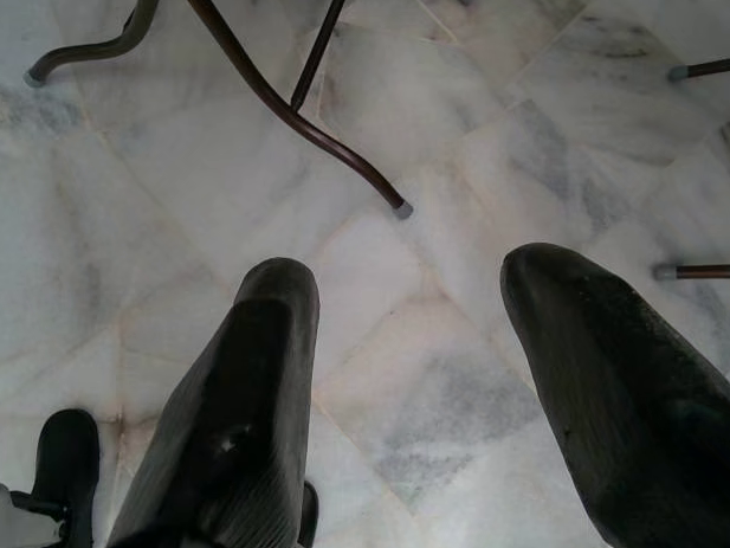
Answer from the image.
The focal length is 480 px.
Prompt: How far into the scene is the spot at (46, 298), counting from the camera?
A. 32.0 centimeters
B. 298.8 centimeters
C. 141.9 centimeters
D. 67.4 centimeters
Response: D

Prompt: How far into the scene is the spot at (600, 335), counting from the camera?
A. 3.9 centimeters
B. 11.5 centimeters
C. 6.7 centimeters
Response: C

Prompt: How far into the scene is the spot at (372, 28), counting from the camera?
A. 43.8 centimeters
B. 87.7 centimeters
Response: B

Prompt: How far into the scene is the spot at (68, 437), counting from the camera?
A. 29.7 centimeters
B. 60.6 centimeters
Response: B

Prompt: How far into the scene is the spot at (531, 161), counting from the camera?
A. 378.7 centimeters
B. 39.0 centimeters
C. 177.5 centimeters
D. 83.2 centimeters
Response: D

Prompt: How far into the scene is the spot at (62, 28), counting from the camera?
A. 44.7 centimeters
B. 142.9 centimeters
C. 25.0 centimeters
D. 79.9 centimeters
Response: D

